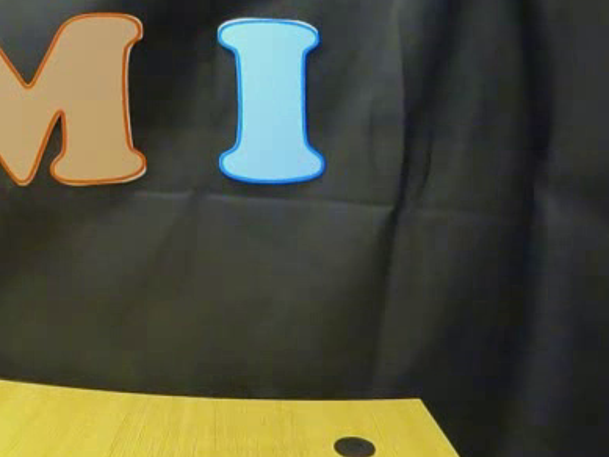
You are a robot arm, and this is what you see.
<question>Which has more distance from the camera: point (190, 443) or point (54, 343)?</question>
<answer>Point (54, 343)</answer>
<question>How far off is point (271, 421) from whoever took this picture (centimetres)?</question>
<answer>Around 67.5 cm</answer>
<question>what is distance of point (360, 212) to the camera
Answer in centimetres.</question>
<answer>Around 76.7 cm</answer>
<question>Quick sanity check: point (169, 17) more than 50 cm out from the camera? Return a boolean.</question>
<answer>True</answer>
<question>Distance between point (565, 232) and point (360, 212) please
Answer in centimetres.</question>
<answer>Around 34.7 cm</answer>
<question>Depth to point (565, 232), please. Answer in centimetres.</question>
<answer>Around 76.3 cm</answer>
